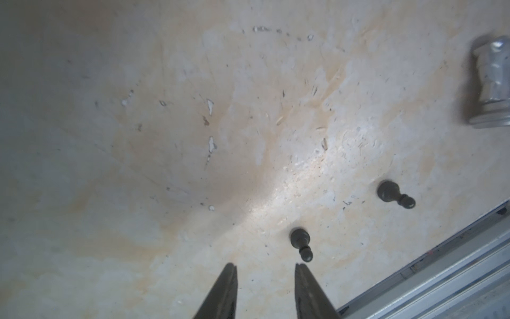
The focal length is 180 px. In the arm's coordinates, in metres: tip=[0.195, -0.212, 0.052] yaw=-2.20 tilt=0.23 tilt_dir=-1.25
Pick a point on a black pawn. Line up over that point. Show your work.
Black pawn: at (301, 244)
Going straight down, the gripper lands at: (252, 224)
Gap right in the picture: about 0.036 m
Gap up in the picture: about -0.014 m
Picture right, in the arm's axes = (cos(yaw), sin(yaw)) = (cos(-2.20), sin(-2.20)) = (-0.589, -0.808)
Picture up, in the arm's axes = (-sin(yaw), cos(yaw)) = (0.808, -0.589)
Move = gap right * picture right + gap up * picture up = 0.036 * (-0.589, -0.808) + (-0.014) * (0.808, -0.589) = (-0.033, -0.021) m
Target = tip + move = (0.195, -0.212) + (-0.033, -0.021) = (0.162, -0.233) m
Distance to move = sqrt((-0.033)^2 + (-0.021)^2) = 0.039 m
Lined up before the move (within 0.02 m)? 0.039 >= 0.02, so no
